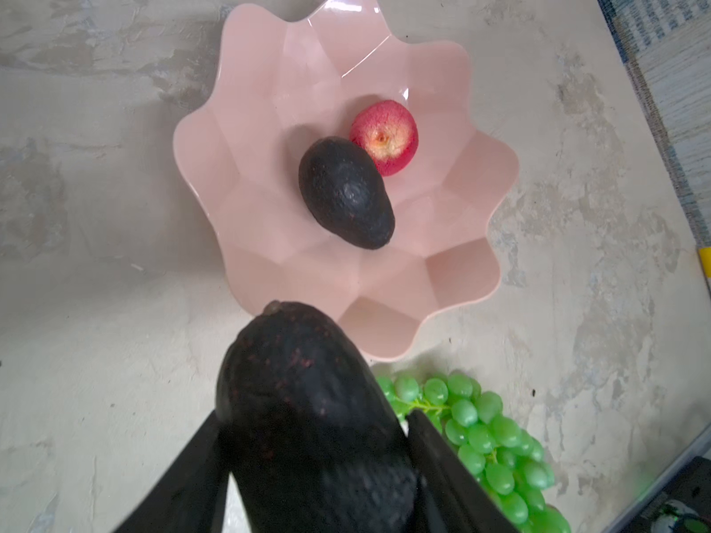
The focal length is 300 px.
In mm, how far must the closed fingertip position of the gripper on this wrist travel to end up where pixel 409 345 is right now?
115

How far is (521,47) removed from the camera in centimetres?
38.1

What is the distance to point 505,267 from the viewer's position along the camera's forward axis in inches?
12.86

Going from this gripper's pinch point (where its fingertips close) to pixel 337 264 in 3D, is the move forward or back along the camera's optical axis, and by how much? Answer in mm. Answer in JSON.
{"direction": "forward", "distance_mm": 147}

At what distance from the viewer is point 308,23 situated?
0.727 ft

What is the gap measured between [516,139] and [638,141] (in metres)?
0.211

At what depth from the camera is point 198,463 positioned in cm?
6.2

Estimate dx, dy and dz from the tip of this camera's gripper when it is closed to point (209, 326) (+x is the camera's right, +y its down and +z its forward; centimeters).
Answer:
(-10.0, -0.6, 11.9)

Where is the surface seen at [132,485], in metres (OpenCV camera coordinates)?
(-0.149, 0.137, 0.186)

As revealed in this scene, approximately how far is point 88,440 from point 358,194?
0.238m

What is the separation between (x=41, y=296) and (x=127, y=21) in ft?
0.704

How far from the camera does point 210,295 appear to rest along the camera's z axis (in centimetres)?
21.8

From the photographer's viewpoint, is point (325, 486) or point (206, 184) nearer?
point (325, 486)

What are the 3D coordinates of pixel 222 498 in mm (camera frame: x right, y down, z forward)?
(-29, 47, 62)

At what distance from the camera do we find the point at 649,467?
36.1 cm

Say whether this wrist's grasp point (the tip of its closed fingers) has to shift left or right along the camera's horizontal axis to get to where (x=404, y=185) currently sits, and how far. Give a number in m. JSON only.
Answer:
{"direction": "right", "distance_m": 0.054}

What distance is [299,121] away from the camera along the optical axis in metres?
0.251

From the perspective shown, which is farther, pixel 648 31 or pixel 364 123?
pixel 648 31

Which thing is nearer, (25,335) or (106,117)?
(25,335)

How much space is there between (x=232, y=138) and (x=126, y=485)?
0.232 meters

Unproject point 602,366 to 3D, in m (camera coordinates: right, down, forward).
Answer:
(0.263, 0.101, 0.358)

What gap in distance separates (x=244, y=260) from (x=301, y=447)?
139mm

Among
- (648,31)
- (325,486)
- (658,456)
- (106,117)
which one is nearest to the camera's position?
(325,486)

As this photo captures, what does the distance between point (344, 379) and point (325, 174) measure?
0.525ft

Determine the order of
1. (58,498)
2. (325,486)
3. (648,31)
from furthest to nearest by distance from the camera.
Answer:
(648,31)
(58,498)
(325,486)

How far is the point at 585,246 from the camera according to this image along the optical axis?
375 millimetres

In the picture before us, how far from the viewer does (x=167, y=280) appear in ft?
0.683
